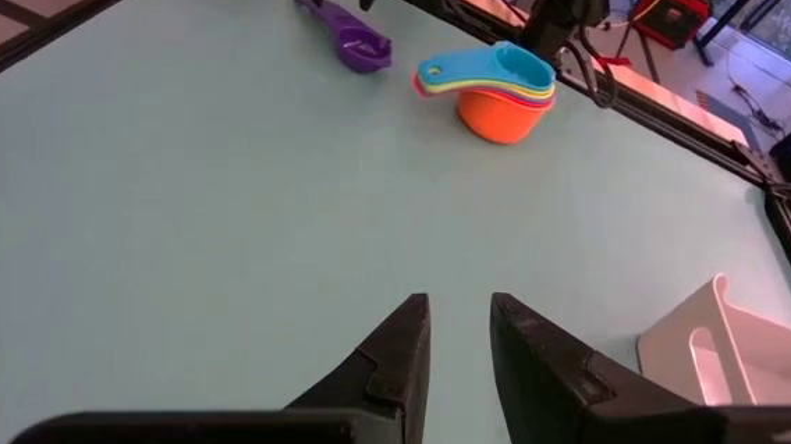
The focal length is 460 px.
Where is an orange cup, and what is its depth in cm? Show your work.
Pixel: (502, 120)
Edge pixels: (459, 112), (534, 124)
Apparent span = sqrt((534 - 459)^2 + (124 - 112)^2) = 76 px
Physical span: about 7.2 cm
Distance from the camera = focal length * physical span / apparent span = 460 * 7.2 / 76 = 43.6 cm
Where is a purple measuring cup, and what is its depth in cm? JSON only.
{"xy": [362, 46], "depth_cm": 43.5}
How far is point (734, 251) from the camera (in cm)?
50.2
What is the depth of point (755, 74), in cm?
370.9
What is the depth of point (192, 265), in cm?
26.0
